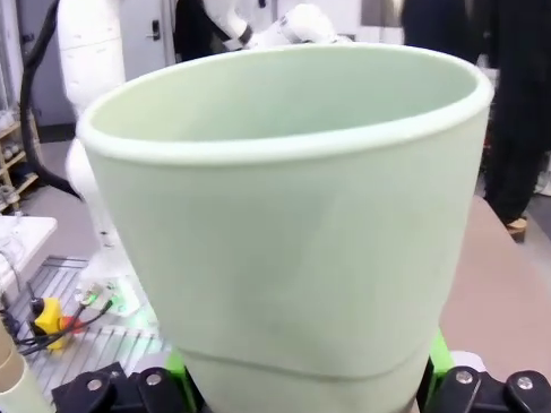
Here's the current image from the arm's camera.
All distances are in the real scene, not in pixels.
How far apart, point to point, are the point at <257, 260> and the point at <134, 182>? Looks like 0.022 meters.
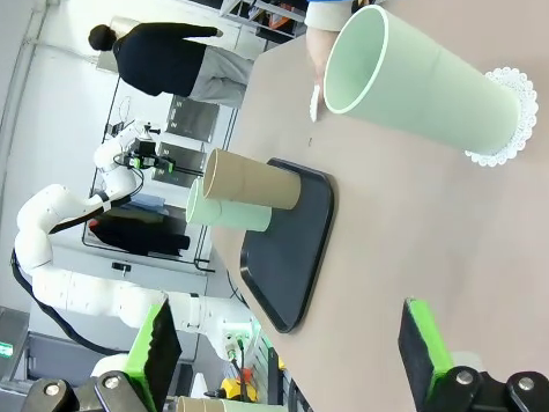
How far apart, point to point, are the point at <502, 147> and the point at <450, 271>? Looks like 0.124 meters.
